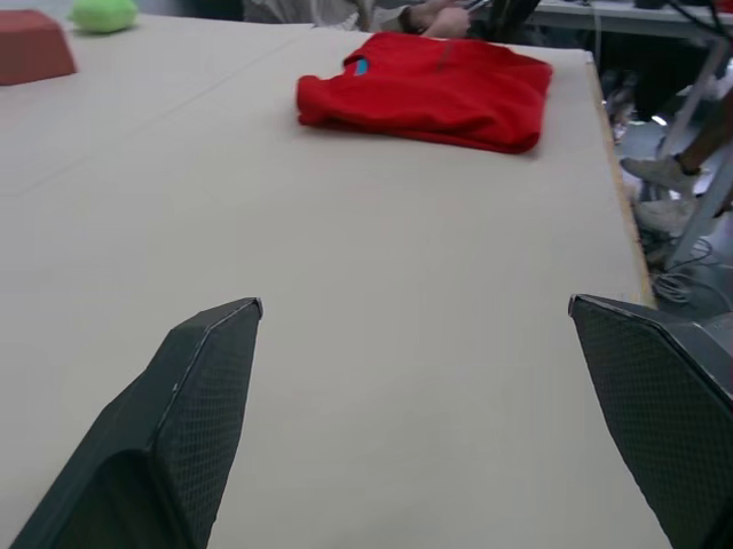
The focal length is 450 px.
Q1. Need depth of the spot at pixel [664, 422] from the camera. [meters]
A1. 0.069 m

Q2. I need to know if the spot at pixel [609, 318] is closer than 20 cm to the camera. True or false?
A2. True

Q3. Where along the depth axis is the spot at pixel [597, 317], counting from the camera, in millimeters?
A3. 91 mm

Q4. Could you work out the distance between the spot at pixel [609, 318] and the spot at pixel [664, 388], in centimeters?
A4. 1.9 cm

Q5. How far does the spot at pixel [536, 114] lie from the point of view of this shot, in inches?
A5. 14.3 in

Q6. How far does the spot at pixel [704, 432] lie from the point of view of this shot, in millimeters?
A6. 61 mm

